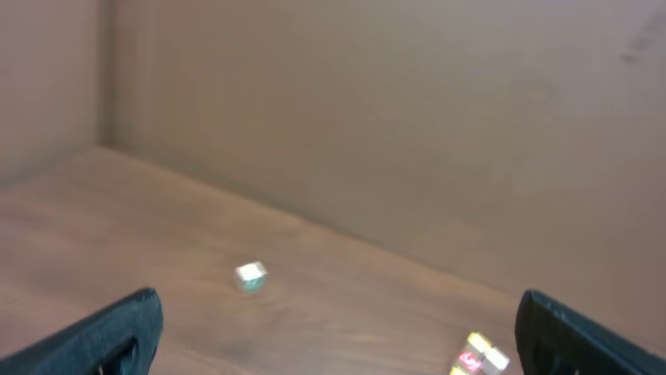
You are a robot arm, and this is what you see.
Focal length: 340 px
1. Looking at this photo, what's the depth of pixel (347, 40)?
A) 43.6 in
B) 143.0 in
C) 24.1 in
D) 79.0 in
C) 24.1 in
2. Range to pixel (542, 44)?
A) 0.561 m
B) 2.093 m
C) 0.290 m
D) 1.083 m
A) 0.561 m
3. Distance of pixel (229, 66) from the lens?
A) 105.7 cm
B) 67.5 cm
B) 67.5 cm
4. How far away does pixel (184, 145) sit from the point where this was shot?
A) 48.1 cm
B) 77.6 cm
B) 77.6 cm
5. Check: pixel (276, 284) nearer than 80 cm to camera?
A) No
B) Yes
B) Yes
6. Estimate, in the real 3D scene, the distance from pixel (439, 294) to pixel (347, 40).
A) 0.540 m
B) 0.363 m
A) 0.540 m
